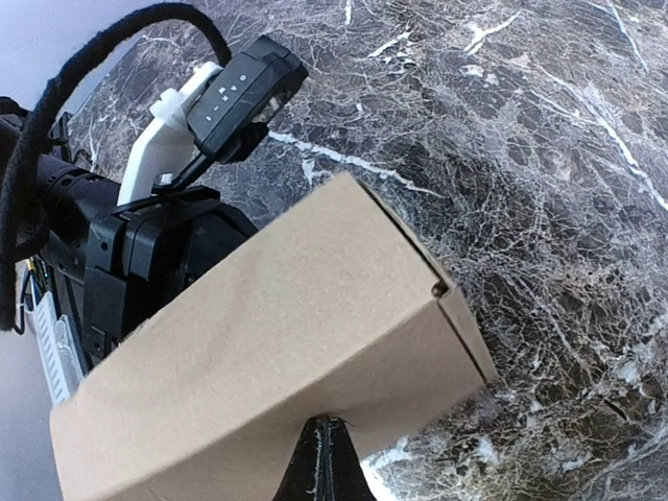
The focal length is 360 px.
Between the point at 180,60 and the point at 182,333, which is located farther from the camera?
the point at 180,60

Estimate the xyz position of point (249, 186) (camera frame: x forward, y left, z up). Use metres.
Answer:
(0.242, 0.052, 0.045)

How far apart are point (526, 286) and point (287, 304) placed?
125 millimetres

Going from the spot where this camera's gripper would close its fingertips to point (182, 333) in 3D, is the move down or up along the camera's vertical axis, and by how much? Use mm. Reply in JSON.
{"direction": "up", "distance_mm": 26}

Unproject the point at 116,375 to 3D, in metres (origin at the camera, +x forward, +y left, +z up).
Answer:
(0.110, 0.076, -0.045)

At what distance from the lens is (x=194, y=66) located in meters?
0.334

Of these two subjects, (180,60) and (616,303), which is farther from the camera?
(180,60)

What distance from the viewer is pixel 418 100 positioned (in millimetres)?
212

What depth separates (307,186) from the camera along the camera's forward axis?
22.4 centimetres

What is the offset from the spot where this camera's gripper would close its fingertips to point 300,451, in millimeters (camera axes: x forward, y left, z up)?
(-20, 6, 6)

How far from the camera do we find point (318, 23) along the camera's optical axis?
279mm

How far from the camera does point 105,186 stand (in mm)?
153

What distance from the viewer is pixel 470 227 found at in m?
0.176

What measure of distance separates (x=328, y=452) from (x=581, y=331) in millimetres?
139

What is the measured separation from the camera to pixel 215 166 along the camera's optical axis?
10.37 inches

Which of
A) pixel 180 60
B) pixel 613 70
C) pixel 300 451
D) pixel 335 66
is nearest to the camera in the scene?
pixel 300 451

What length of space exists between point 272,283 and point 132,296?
6.5cm

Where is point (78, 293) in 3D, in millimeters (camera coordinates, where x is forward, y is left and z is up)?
(291, 239, -41)

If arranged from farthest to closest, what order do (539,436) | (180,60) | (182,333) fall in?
(180,60)
(539,436)
(182,333)

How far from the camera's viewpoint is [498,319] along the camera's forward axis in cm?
15.7

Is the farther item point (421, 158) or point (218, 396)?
point (421, 158)

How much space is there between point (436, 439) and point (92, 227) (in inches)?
6.88

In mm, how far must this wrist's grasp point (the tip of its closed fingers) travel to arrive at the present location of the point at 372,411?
15

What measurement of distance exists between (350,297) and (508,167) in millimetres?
144

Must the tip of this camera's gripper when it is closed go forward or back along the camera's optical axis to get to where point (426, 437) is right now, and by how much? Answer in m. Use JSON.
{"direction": "forward", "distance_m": 0.058}

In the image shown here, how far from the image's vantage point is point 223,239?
145mm

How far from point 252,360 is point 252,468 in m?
0.038
